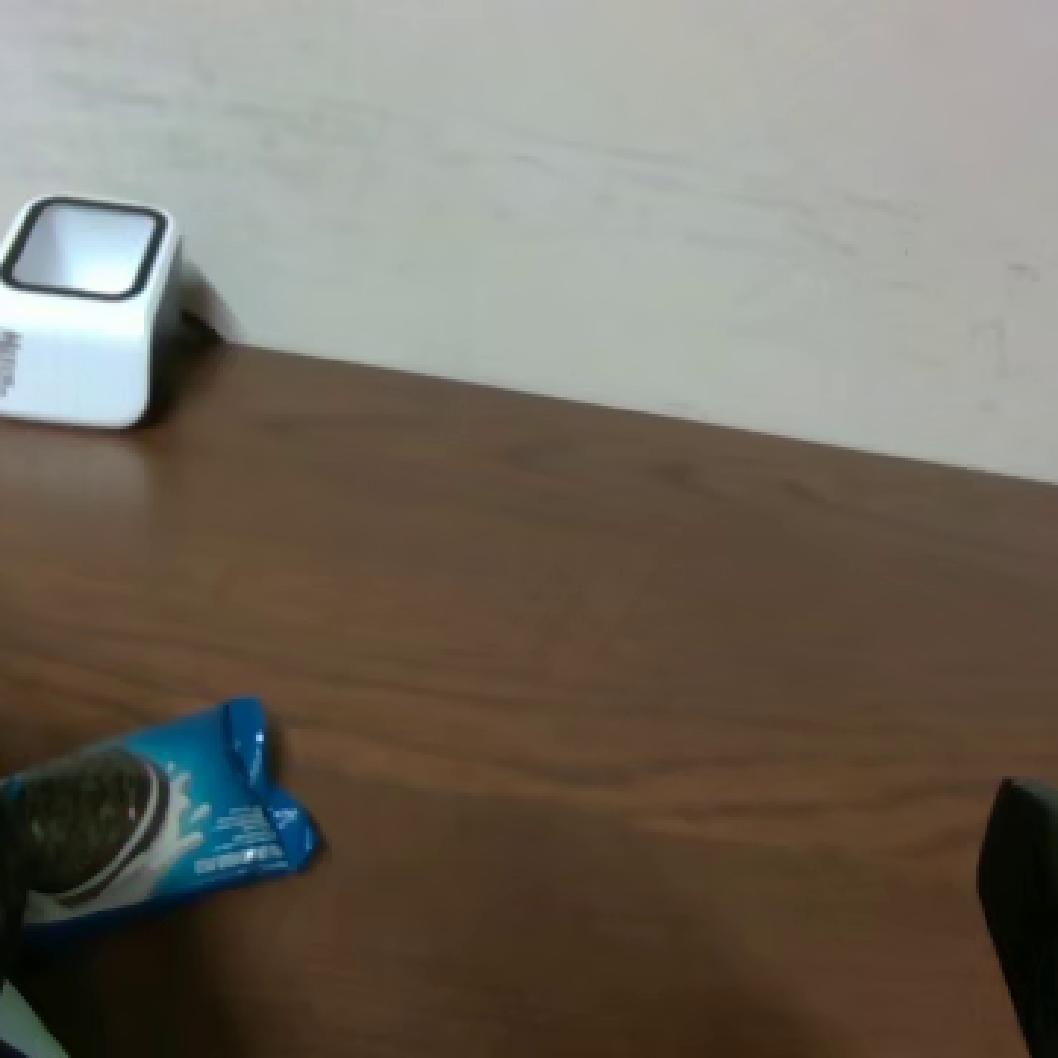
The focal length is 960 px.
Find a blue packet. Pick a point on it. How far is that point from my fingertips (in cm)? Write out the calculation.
Where the fingertips would meet: pixel (486, 875), depth: about 9.5 cm
Blue packet: pixel (160, 821), depth: about 25.6 cm
Forward = object depth - fingertip depth = 25.6 - 9.5 = 16.1 cm
Right of the fingertips: about -8.8 cm
Down from the fingertips: about 4.5 cm
Straight-line distance = sqrt(forward^2 + right^2 + down^2) = sqrt(16.1^2 + (-8.8)^2 + 4.5^2) = 18.9 cm
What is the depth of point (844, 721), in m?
0.381
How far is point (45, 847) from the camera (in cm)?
24.1
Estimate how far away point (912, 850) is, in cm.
32.6
